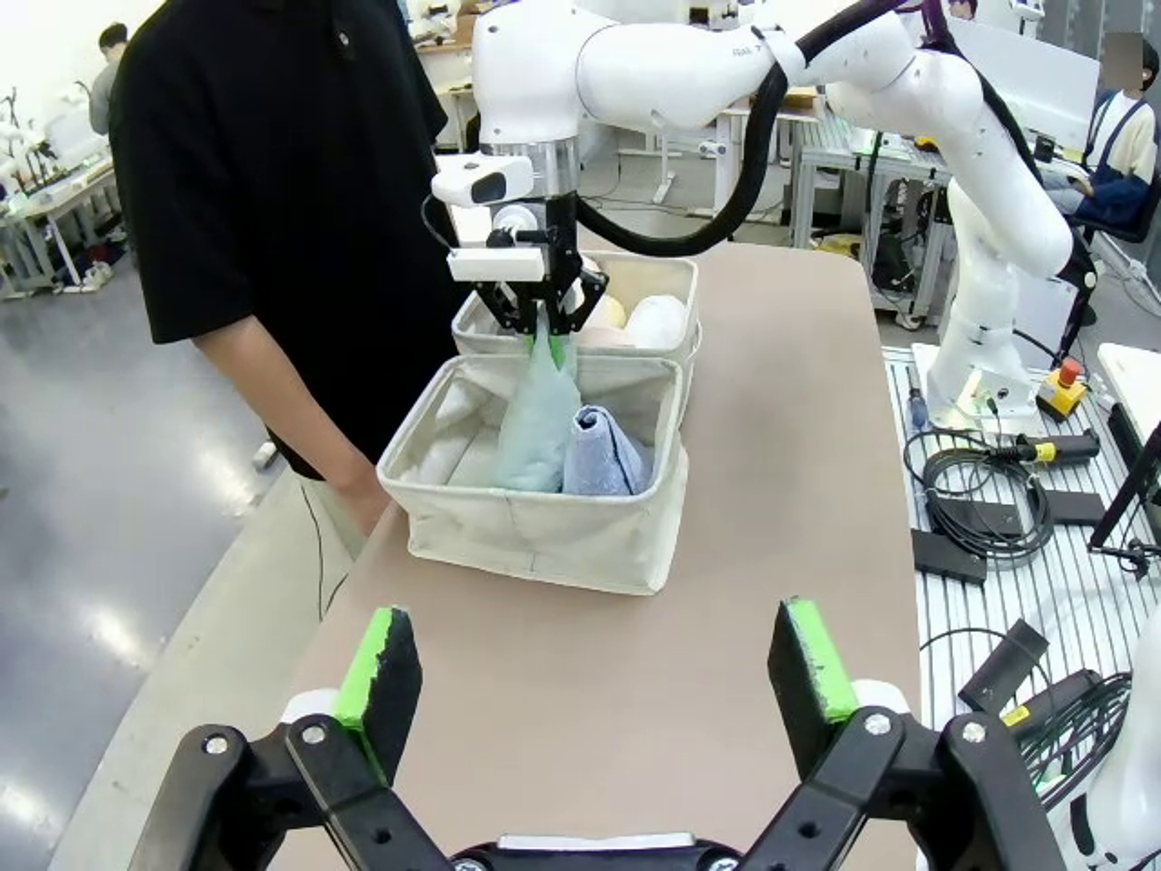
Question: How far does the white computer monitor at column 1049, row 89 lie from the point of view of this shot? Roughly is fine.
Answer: 166 cm

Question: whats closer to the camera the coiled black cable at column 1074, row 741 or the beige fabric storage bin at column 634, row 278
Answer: the coiled black cable

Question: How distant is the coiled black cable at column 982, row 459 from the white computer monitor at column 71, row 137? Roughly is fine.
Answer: 525 cm

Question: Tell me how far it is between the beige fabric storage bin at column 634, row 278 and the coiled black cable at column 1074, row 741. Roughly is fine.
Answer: 83 cm

